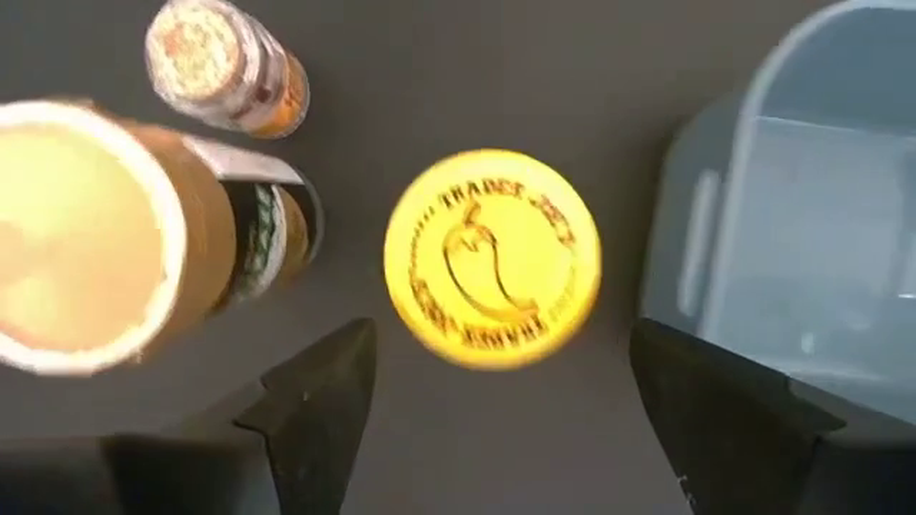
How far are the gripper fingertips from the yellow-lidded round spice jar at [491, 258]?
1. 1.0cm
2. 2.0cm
2
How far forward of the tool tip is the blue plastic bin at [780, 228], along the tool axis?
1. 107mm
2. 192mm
1
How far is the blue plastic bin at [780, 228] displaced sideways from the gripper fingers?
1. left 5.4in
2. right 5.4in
2
